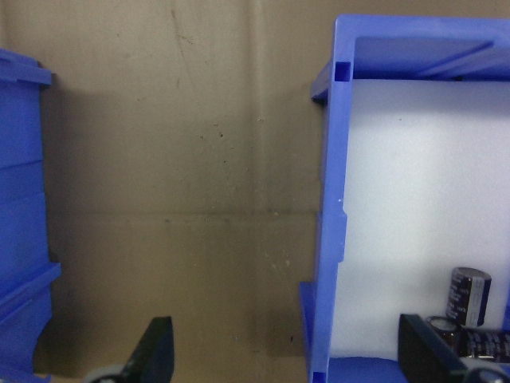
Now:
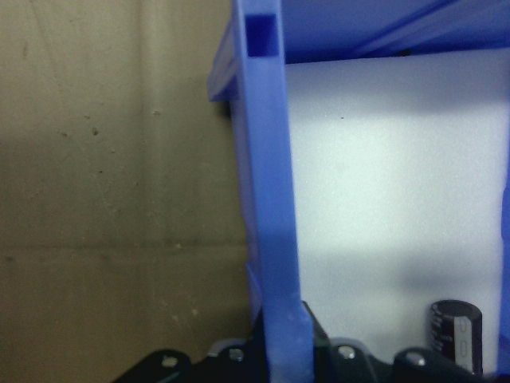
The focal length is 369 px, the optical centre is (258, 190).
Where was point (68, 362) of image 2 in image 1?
[202, 293]
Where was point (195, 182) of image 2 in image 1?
[288, 167]
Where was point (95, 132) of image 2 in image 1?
[221, 135]
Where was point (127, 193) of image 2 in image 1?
[242, 176]
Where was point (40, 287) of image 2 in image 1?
[185, 240]
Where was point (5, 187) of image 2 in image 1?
[165, 173]
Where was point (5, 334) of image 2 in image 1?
[163, 271]
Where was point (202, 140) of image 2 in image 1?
[292, 138]
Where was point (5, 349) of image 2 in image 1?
[163, 282]
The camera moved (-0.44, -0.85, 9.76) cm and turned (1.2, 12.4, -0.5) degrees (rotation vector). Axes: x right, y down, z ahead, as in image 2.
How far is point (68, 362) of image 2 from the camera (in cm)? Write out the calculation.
In image 1: (202, 293)
Lens distortion: small
With the camera's turn undone = (202, 293) rotated by (-1.2, -12.4, 0.5) degrees = (114, 307)
Shift in y = 307 − 362 = -55 px
Pixels from centre = 307 − 190 = 117 px
Depth = (focal length × move down − pixels from centre × move ahead) / shift = (369 × (-0.85) − 117 × 9.76) / (-55) = (-313.65 − 1141.92) / (-55) = -1455.57 / (-55) = 26.5 cm
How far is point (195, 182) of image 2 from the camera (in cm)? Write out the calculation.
In image 1: (288, 167)
Lens distortion: small
With the camera's turn undone = (288, 167) rotated by (-1.2, -12.4, 0.5) degrees = (208, 175)
Shift in x = 208 − 195 = 13 px
Pixels from centre = 208 − 258 = -50 px
Depth = (focal length × move right − pixels from centre × move ahead) / shift = (369 × (-0.44) − (-50) × 9.76) / 13 = (-162.36 − (-488)) / 13 = 325.64 / 13 = 25.0 cm
